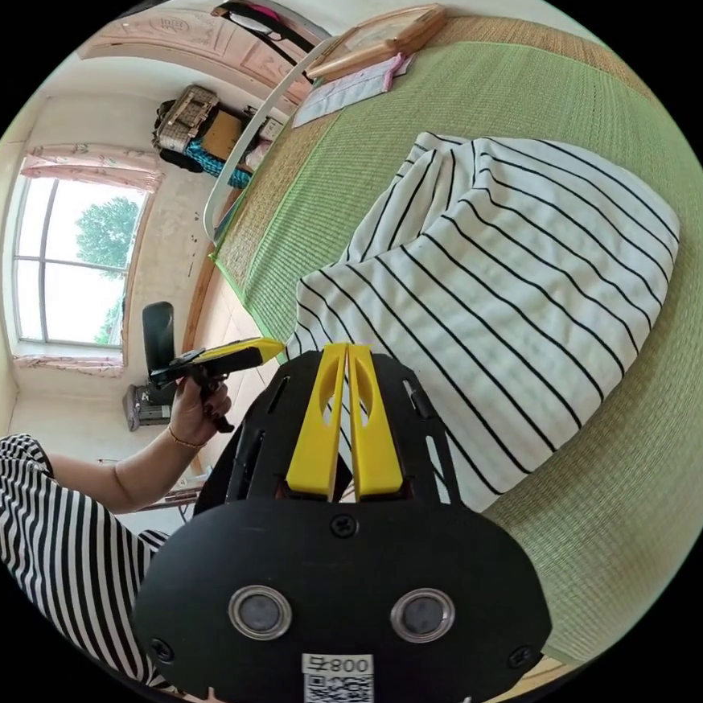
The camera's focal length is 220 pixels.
Of the spot at (220, 281) and the spot at (436, 354), which has the smaller depth? Use a full sentence. Comparing how far the spot at (220, 281) and the spot at (436, 354) are from the camera, the nearer is the spot at (436, 354).
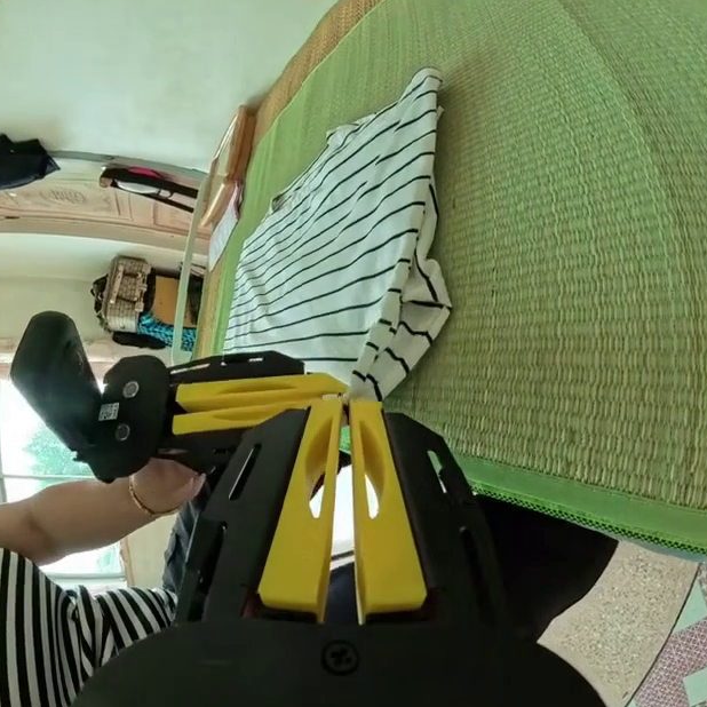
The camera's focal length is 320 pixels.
Of the spot at (473, 168) and the spot at (169, 248), which has the smaller depth? Use a full sentence. Comparing how far the spot at (473, 168) and the spot at (169, 248) are from the camera, the nearer is the spot at (473, 168).
